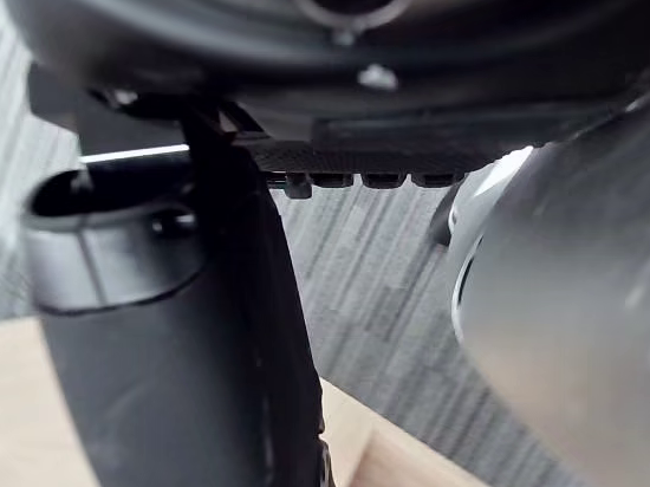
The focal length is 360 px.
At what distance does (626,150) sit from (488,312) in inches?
2.61

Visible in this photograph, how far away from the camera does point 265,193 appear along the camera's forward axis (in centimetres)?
6.8

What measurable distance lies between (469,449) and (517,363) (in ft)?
1.879

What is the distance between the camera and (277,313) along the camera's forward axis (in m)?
0.066

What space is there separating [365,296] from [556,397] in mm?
528

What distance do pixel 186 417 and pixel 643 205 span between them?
0.102 m

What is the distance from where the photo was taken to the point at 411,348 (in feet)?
1.966

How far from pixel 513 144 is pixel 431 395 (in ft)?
1.999

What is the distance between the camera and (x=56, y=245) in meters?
0.046

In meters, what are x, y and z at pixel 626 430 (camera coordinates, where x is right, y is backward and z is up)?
(0.071, -0.080, -0.044)

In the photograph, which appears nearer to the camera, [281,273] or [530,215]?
[281,273]

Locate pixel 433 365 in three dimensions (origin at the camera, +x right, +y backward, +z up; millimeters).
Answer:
(182, -589, -207)

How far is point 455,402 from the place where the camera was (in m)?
0.577

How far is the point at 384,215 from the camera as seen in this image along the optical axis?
0.618m

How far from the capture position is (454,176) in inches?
4.05

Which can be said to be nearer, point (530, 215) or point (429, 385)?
point (530, 215)

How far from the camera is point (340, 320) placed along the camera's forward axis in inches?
25.07

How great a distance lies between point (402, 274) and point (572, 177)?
517 millimetres

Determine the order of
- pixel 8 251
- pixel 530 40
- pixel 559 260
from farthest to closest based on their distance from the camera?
pixel 8 251 → pixel 559 260 → pixel 530 40

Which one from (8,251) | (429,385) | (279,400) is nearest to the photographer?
(279,400)

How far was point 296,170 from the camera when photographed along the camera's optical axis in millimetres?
92

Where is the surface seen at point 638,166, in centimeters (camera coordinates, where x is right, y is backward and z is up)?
(7.3, -8.2, 1.8)

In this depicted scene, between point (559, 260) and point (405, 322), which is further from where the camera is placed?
point (405, 322)
